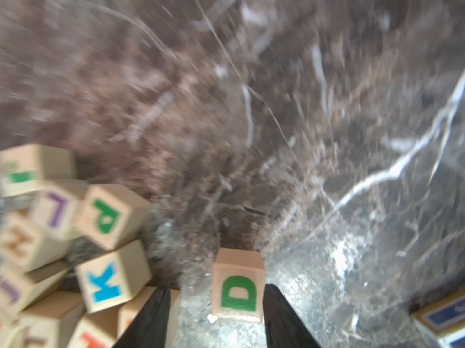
**Question:** If a pointer moved straight across the picture from left to right, would it pass the light-wood letter block at (x=112, y=277) before the green letter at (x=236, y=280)?
**Answer:** yes

**Question:** If the camera were pointing due north, would the green letter be west or east of the light-wood letter block at (x=112, y=277)?
**Answer:** east

